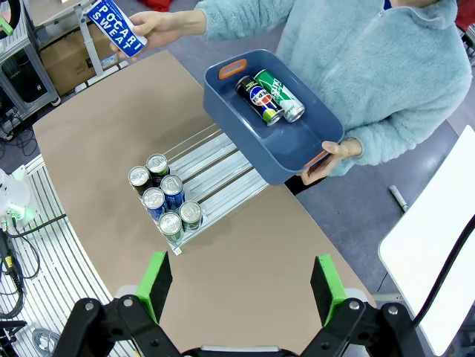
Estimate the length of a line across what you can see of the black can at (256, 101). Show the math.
True size ≈ 4.8 cm
Endpoints: (251, 107), (267, 92)
Size in pixels = sqrt((267 - 251)^2 + (107 - 92)^2) = 22 px
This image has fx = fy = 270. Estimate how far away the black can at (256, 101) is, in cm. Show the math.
Depth = focal length * true size / size in pixels = 270 * 4.8 / 22 = 58.9 cm
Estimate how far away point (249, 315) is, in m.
0.659
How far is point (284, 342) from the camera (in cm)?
64.4
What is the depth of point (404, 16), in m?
0.362
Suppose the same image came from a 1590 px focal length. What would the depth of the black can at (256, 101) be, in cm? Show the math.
Depth = focal length * true size / size in pixels = 1590 * 4.8 / 22 = 346.9 cm
